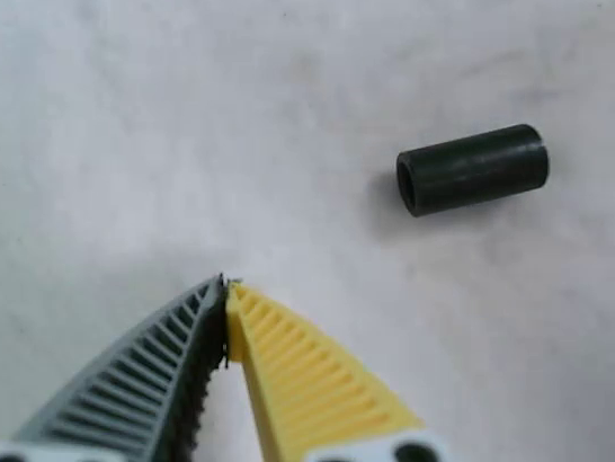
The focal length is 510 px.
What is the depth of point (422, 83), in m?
0.151
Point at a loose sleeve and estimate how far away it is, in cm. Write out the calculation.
Pixel: (472, 169)
Edges: (465, 138), (480, 201)
Size in the image = sqrt((480 - 465)^2 + (201 - 138)^2) = 65 px
Actual size ≈ 1.7 cm
Distance from the camera = focal length * actual size / size in the image = 510 * 1.7 / 65 = 13.3 cm
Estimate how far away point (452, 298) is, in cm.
13.8
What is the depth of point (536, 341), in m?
0.134
